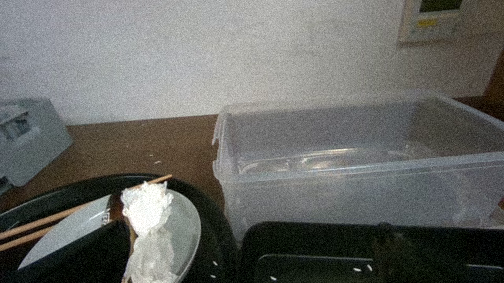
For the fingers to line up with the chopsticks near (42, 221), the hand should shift 27 cm left.
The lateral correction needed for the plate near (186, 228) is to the left.
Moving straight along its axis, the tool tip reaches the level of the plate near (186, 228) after 17 cm.
